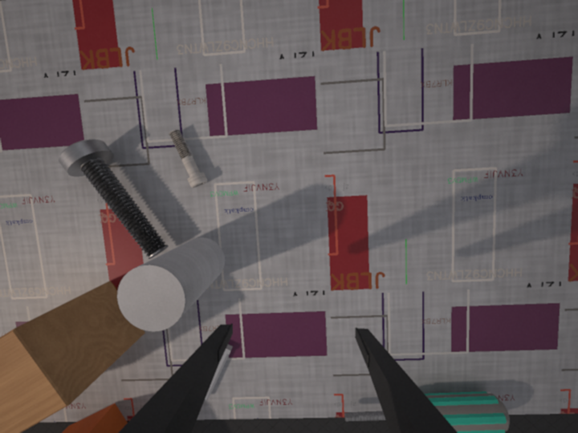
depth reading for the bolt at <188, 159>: 19.4 cm.
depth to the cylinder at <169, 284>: 13.8 cm.
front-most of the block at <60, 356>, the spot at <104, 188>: The block at <60, 356>.
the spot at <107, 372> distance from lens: 22.6 cm.
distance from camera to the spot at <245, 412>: 22.5 cm.
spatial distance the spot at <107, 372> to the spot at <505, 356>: 31.3 cm.
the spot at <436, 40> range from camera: 18.8 cm.
